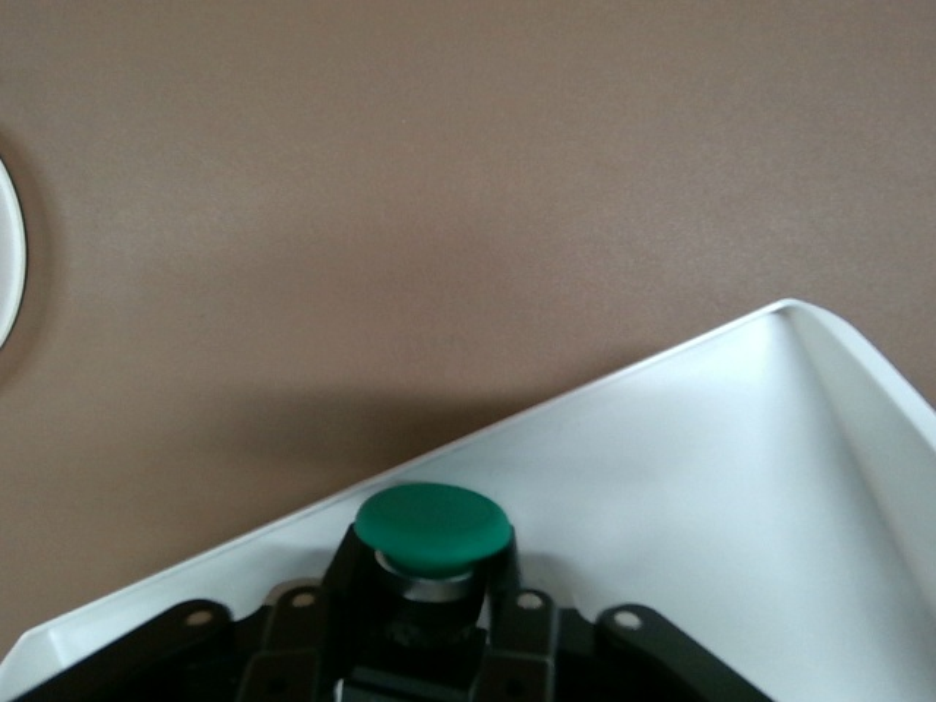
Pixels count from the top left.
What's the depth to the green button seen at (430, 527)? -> About 14.0 centimeters
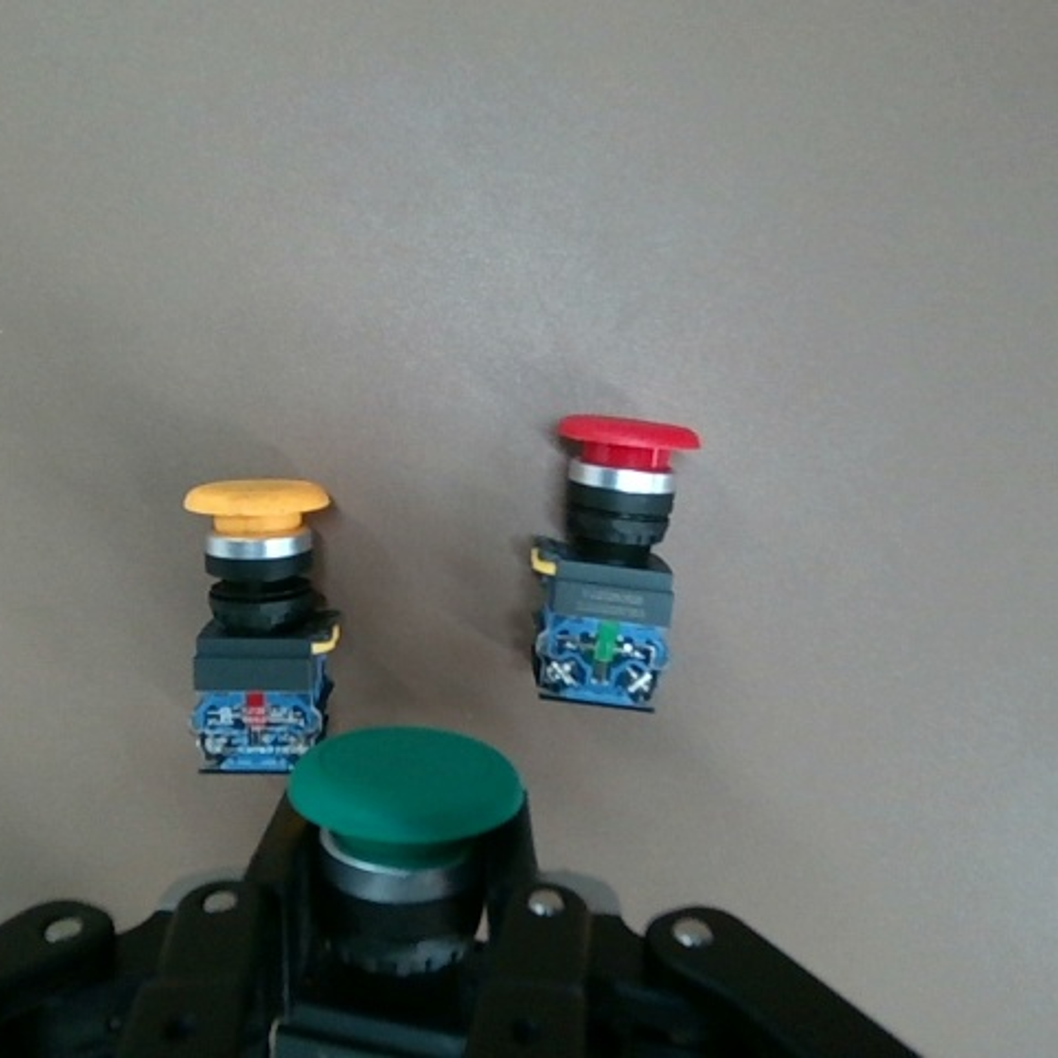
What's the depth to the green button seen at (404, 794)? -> About 14.1 centimeters
